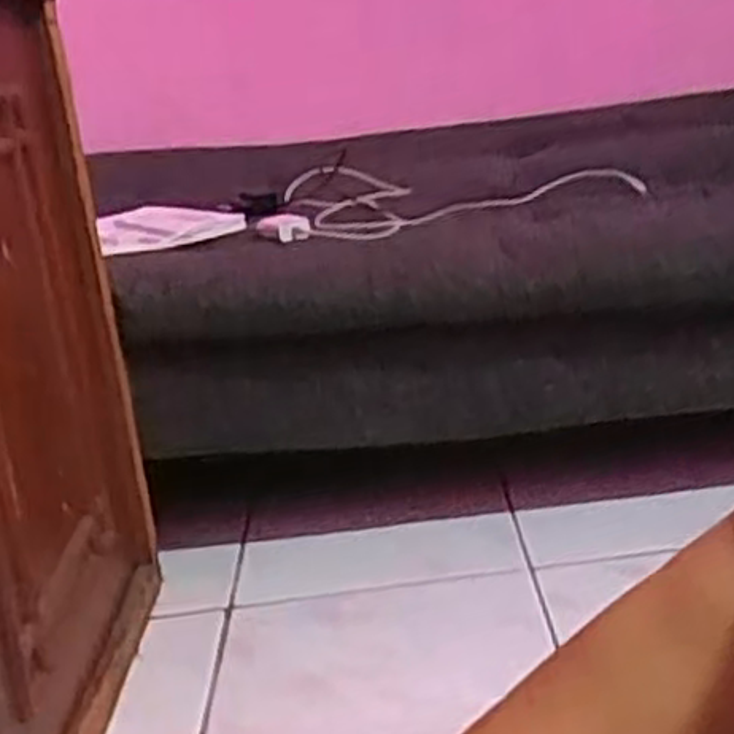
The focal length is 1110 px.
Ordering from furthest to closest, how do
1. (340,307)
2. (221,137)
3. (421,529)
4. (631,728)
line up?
(221,137)
(421,529)
(340,307)
(631,728)

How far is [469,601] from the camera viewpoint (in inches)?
40.69

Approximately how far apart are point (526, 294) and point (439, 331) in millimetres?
93

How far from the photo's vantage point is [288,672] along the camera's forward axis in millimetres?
950

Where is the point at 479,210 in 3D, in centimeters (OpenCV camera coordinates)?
(13.6, -19.0, 133.7)

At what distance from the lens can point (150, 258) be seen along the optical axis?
49.81 inches

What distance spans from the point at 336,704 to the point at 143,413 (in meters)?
0.357

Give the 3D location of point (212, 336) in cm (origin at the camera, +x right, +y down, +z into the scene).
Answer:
(-15.0, -3.0, 108.0)

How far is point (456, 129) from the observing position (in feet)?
6.408

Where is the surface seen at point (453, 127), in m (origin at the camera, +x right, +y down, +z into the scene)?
(0.154, -0.425, 1.951)

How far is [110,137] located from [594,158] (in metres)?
0.817

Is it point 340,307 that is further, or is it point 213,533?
point 213,533

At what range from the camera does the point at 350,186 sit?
148.6cm

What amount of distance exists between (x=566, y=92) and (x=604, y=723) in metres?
1.728

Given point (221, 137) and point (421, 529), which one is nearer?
point (421, 529)

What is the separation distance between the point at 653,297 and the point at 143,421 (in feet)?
1.691

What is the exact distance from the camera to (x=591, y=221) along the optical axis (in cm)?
130.0

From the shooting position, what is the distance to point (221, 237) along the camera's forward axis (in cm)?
134.3

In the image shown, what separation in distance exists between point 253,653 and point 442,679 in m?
0.183

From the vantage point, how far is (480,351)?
1099 millimetres

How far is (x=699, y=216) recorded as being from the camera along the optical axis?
4.153ft

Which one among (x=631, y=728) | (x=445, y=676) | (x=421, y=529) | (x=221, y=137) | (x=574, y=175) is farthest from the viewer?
(x=221, y=137)

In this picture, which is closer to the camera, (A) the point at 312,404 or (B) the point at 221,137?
(A) the point at 312,404
